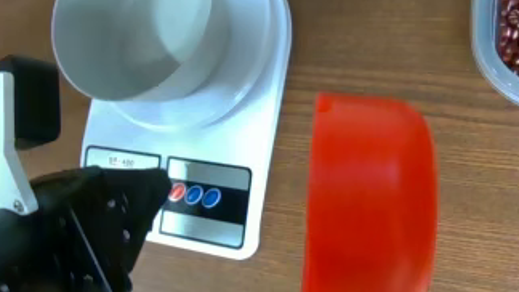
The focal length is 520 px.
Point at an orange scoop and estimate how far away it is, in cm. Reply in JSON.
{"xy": [370, 215], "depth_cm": 9.4}
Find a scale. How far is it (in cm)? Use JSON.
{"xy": [201, 137], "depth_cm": 36.6}
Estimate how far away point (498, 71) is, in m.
0.26
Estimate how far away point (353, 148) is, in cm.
9.7
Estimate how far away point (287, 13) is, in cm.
36.6
